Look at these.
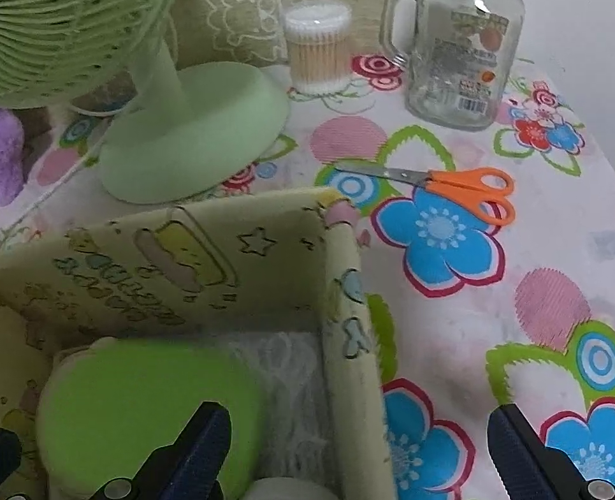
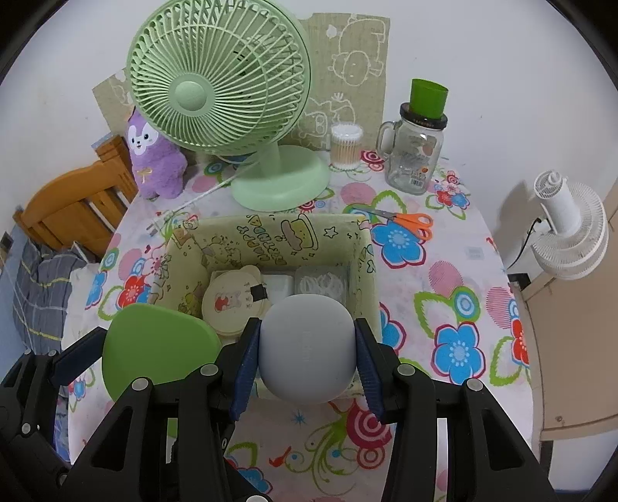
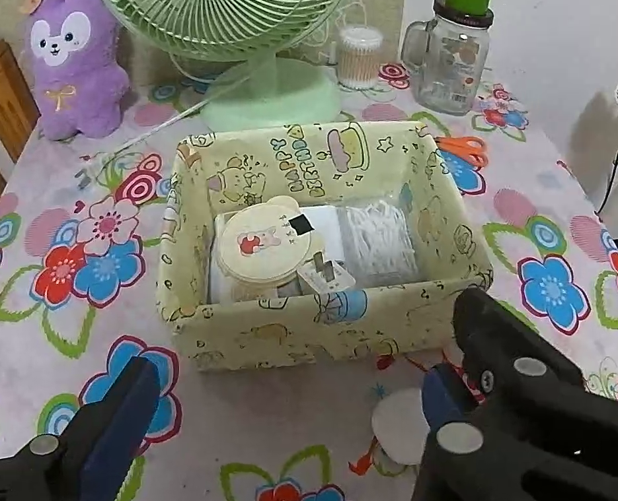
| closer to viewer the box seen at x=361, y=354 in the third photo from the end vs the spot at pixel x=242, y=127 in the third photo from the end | The box seen at x=361, y=354 in the third photo from the end |
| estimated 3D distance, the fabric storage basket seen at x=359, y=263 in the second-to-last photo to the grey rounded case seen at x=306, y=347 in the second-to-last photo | 11.7 centimetres |
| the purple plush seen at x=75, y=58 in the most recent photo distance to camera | 37.6 centimetres |
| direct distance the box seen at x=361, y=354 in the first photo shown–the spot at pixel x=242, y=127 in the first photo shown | 23.4 centimetres |
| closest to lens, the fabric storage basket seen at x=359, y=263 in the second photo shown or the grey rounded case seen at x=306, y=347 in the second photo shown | The grey rounded case |
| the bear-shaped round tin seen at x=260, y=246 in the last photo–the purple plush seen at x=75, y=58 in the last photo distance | 32.9 centimetres |
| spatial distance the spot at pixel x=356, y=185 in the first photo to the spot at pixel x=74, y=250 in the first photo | 18.1 centimetres |
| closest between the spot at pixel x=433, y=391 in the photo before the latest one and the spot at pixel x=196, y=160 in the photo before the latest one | The spot at pixel x=433, y=391 in the photo before the latest one |
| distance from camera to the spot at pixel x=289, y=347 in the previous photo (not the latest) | 10.3 centimetres |
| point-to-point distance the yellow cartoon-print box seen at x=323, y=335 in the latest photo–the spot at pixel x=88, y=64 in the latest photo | 40.8 centimetres |
